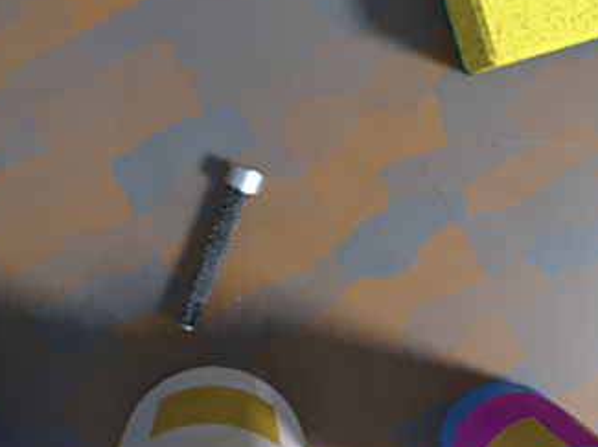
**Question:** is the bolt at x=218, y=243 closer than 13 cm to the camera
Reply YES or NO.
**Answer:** NO

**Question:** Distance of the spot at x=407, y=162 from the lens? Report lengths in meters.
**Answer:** about 0.316 m

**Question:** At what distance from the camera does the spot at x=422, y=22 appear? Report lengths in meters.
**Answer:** about 0.314 m

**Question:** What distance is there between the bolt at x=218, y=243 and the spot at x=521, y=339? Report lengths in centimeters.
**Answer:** about 10.8 cm

